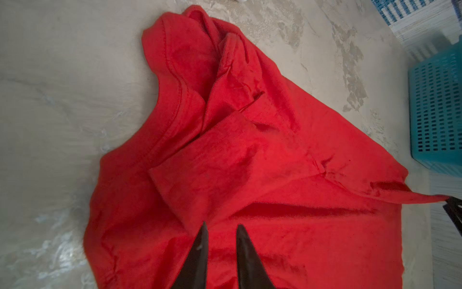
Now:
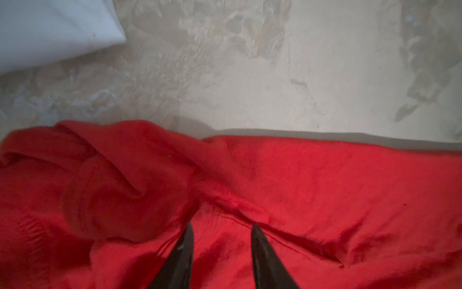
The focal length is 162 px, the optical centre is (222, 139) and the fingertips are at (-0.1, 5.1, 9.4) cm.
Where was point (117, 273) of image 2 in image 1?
[215, 108]
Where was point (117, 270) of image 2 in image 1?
[216, 106]
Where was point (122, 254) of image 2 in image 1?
[223, 96]
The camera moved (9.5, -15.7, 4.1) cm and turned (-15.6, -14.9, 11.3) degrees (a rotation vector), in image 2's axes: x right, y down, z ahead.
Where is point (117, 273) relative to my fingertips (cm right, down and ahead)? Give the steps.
In image 1: (215, 108)
Lens distortion: small
With the camera's turn undone = (215, 108) rotated by (15.6, 14.9, -11.3) degrees = (248, 55)
Disparity in y = 55 - 273 = -218 px
Pixels from centre = 55 - 139 = -84 px
Depth = (focal length * move down - pixels from centre * move ahead) / disparity = (162 * (-15.7) - (-84) * 4.1) / (-218) = (-2543.4 - (-344.4)) / (-218) = -2199 / (-218) = 10.1 cm
Right of the camera: about -6.5 cm
Down from the camera: about 7.9 cm
Offset = (right, down, depth) - fingertips = (-6.5, 7.9, 10.1) - (-0.1, 5.1, 9.4) = (-6.4, 2.8, 0.7) cm
Between the fingers? no
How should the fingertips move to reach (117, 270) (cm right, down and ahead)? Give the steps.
In image 1: (216, 106)
Lens distortion: small
With the camera's turn undone = (216, 106) rotated by (15.6, 14.9, -11.3) degrees = (248, 53)
Disparity in y = 53 - 270 = -217 px
Pixels from centre = 53 - 139 = -86 px
Depth = (focal length * move down - pixels from centre * move ahead) / disparity = (162 * (-15.7) - (-86) * 4.1) / (-217) = (-2543.4 - (-352.6)) / (-217) = -2190.8 / (-217) = 10.1 cm
Right of the camera: about -6.5 cm
Down from the camera: about 7.6 cm
Offset = (right, down, depth) - fingertips = (-6.5, 7.6, 10.1) - (-0.1, 5.1, 9.4) = (-6.4, 2.5, 0.7) cm
Between the fingers? no
